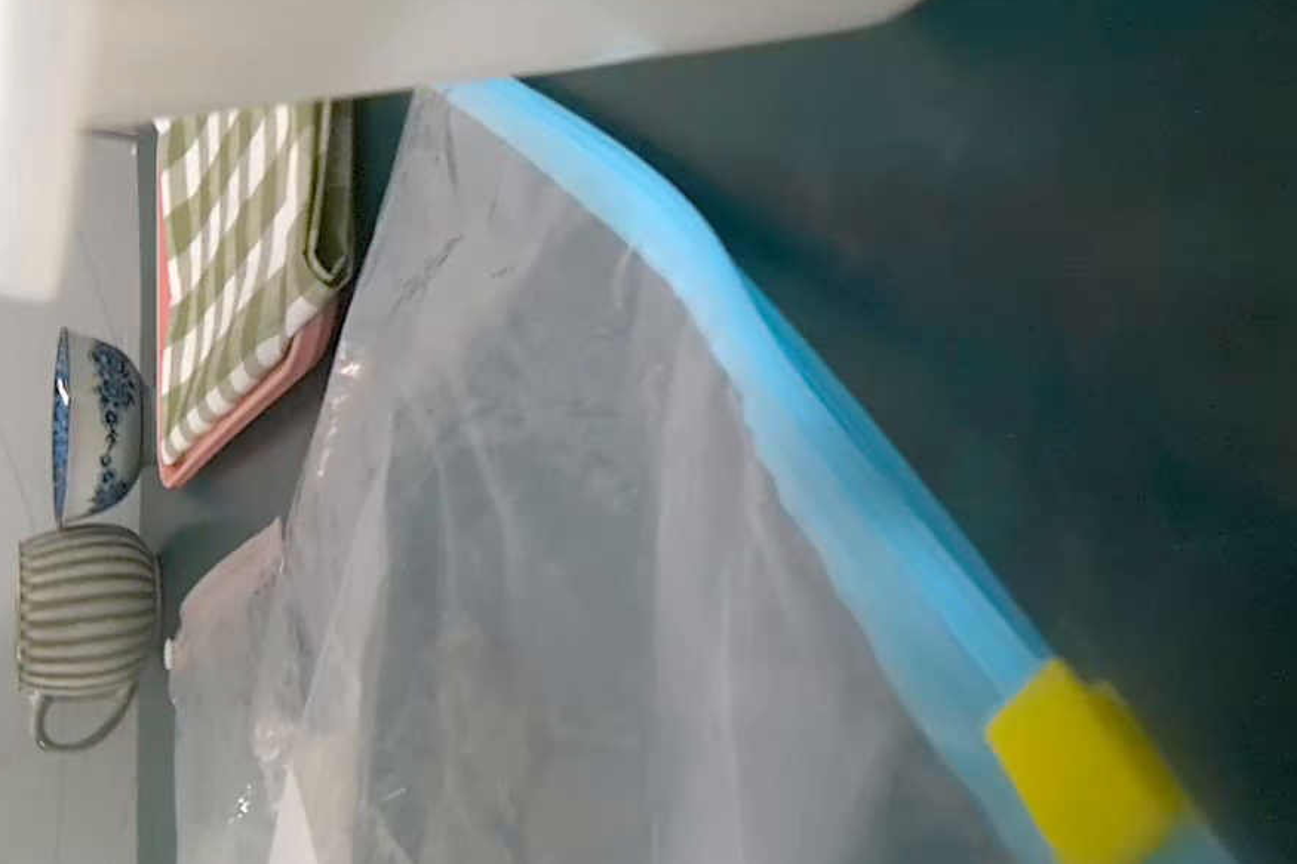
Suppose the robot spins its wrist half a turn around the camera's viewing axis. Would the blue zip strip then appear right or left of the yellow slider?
right
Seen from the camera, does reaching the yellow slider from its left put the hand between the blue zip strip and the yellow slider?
yes
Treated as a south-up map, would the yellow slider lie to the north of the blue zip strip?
yes
